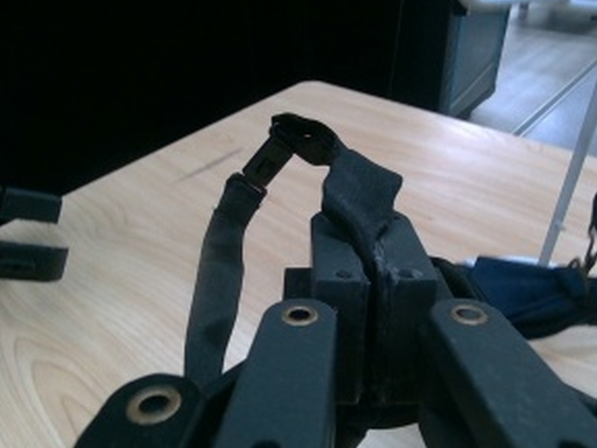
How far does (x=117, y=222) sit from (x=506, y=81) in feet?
7.34

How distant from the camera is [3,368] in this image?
295 mm

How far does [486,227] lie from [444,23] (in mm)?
1141

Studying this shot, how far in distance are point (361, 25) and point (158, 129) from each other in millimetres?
669

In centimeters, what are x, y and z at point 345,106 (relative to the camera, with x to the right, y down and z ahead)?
(6.0, -14.8, 56.6)

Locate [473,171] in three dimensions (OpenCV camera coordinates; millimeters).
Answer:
(171, -52, 430)

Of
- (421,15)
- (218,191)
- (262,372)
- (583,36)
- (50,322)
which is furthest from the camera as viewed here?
(583,36)

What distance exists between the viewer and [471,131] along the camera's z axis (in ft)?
1.62

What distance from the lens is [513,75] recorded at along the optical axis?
2.23 meters

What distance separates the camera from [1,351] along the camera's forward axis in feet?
1.00

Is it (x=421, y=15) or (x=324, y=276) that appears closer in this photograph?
(x=324, y=276)

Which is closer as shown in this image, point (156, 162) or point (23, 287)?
point (23, 287)

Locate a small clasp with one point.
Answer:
(280, 146)

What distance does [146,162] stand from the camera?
19.29 inches

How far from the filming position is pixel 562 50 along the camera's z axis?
2.46 metres

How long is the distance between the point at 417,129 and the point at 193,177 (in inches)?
9.95

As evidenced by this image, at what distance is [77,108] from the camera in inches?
40.42

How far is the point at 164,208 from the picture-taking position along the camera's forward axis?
0.42 meters
